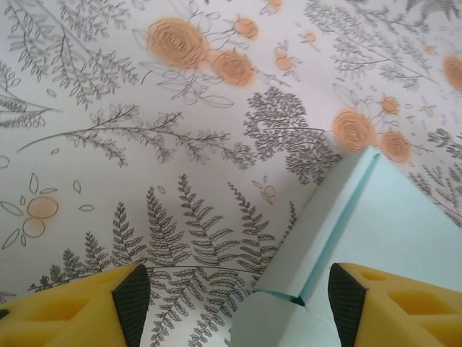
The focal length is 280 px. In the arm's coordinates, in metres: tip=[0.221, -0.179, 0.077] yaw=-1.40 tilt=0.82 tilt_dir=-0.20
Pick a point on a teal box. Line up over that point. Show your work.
Teal box: at (366, 217)
Going straight down, the gripper lands at: (194, 271)
Offset right in the picture ≈ 0.081 m
Offset up in the picture ≈ 0.026 m
Picture right, in the arm's axes = (cos(yaw), sin(yaw)) = (cos(-1.40), sin(-1.40)) = (0.170, -0.985)
Picture up, in the arm's axes = (-sin(yaw), cos(yaw)) = (0.985, 0.170)
Move = offset right × picture right + offset up × picture up = 0.081 × (0.170, -0.985) + 0.026 × (0.985, 0.170) = (0.039, -0.075) m
Target = tip + move = (0.221, -0.179) + (0.039, -0.075) = (0.260, -0.254) m
Length of the move = √(0.039² + (-0.075)²) = 0.085 m
Lined up before moving (within 0.02 m)? 0.085 ≥ 0.02, so no
